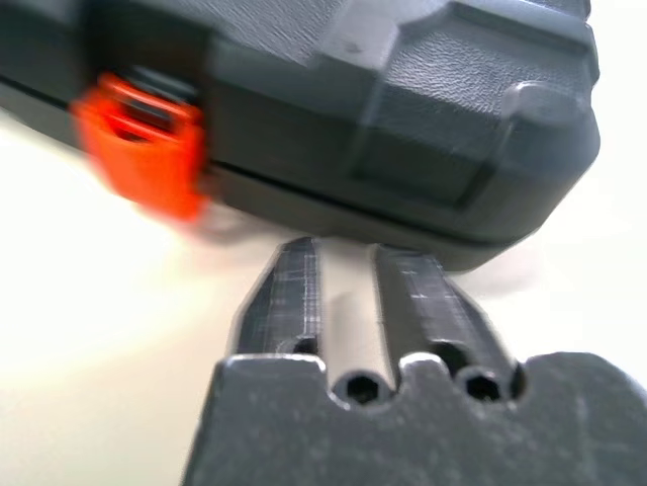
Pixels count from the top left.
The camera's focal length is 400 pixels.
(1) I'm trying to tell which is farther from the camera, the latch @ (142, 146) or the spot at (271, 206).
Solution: spot at (271, 206)
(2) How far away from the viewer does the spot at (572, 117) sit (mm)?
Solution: 83
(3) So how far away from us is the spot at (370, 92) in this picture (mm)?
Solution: 81
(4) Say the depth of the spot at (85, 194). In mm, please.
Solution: 126
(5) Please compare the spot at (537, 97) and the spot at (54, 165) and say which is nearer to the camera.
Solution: spot at (537, 97)
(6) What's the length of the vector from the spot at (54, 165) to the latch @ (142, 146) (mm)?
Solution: 59
